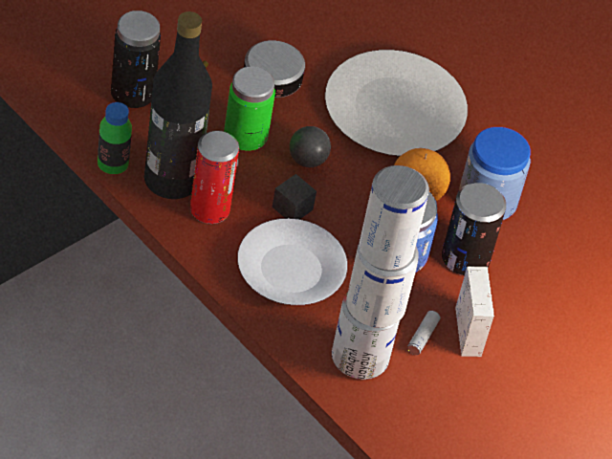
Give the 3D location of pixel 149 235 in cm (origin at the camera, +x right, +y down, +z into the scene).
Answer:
(-20.6, 0.8, 292.0)

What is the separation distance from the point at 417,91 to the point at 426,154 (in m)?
0.206

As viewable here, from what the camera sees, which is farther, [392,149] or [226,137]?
[392,149]

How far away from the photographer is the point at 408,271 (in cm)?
265.1

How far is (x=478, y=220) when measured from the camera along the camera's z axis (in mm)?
2846

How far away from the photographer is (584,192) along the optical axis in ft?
10.037

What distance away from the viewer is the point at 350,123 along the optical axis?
307.3 cm

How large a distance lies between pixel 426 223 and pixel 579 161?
34.1 cm

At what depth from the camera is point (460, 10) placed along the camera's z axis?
326.1 centimetres

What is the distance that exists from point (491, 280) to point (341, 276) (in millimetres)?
205

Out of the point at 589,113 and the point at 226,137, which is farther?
the point at 589,113

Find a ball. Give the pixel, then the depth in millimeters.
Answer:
[310,146], 2985 millimeters

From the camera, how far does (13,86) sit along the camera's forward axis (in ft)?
10.030

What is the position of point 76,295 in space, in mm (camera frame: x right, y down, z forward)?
(-404, 117, 3883)

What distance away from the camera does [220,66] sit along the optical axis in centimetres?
312.9

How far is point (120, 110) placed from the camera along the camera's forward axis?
9.558 ft

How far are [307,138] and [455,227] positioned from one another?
0.824ft

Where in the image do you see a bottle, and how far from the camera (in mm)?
[178, 114], 2833 mm
